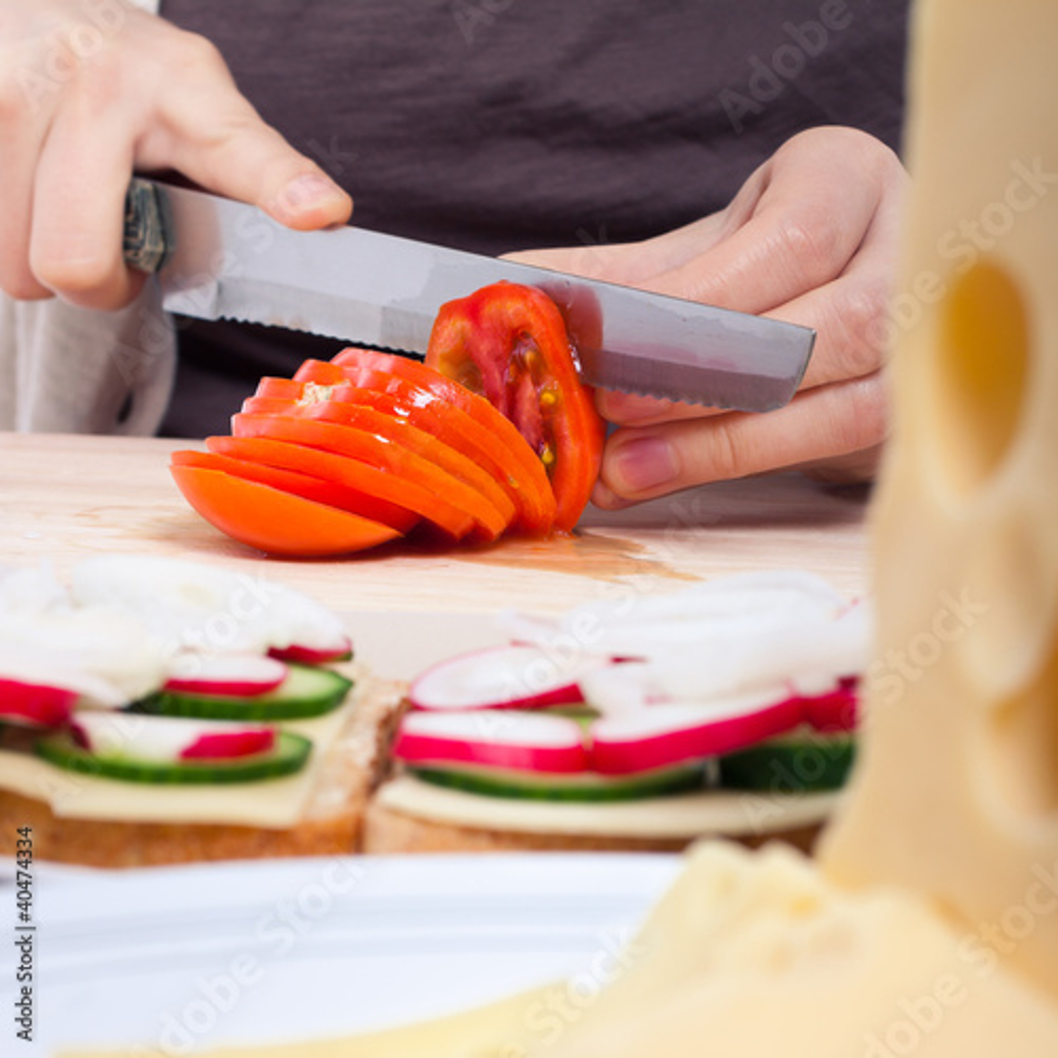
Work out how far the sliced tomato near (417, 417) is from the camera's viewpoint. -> 48.8 cm.
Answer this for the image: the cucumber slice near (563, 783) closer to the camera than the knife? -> Yes.
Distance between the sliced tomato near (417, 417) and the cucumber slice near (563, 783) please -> 19.6 cm.
